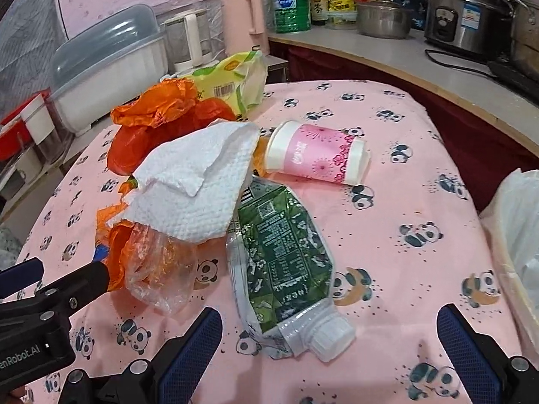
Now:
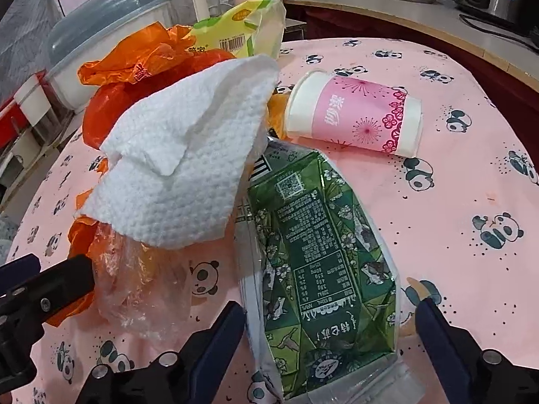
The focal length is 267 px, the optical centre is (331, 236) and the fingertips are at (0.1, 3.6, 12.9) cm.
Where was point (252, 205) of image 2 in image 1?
[240, 221]
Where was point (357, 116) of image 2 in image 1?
[315, 157]
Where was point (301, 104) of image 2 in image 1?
[276, 148]
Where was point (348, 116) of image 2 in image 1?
[309, 157]
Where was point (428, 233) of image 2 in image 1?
[364, 238]
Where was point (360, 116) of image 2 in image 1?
[317, 156]
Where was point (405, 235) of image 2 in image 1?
[347, 239]
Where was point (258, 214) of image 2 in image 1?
[244, 227]
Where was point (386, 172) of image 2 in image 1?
[338, 196]
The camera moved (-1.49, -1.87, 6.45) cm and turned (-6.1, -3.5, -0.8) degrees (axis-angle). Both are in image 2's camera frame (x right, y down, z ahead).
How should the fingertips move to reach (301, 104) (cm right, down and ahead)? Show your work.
In image 1: (276, 148)
Lens distortion: too large to triangulate
Estimated depth: about 15.3 cm
Right of the camera: about -1.9 cm
Down from the camera: about -8.3 cm
From the fingertips = (right, down, depth) - fingertips = (-1.9, -8.3, 15.3) - (0.1, 3.6, 12.9) = (-2.0, -11.9, 2.4) cm
Is that point where the fingertips would close? no
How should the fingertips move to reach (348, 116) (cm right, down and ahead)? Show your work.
In image 1: (309, 157)
Lens distortion: too large to triangulate
Estimated depth: about 15.2 cm
Right of the camera: about 1.1 cm
Down from the camera: about -7.4 cm
From the fingertips = (right, down, depth) - fingertips = (1.1, -7.4, 15.2) - (0.1, 3.6, 12.9) = (1.0, -11.0, 2.3) cm
Is that point where the fingertips would close? no
